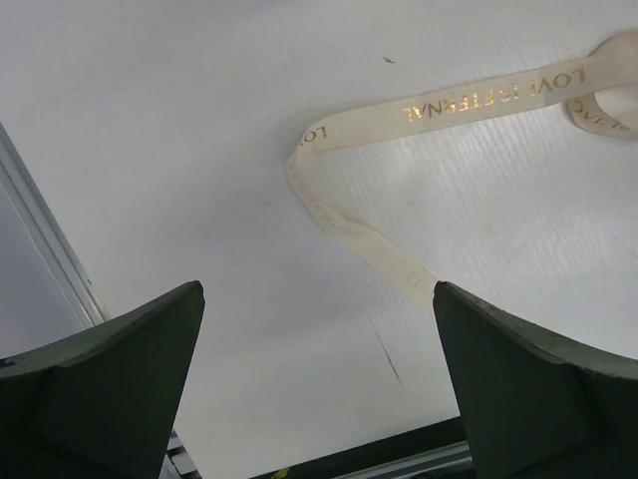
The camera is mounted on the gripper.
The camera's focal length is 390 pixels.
Q: Along the approach axis only, how far from the fingertips to the cream ribbon, in centimetres? A rough figure will do. Digits only.
A: 16
Q: State the lateral offset of the cream ribbon with respect to the gripper tips. Report lengths in centimetres. A rough figure will do.
A: 16 to the right
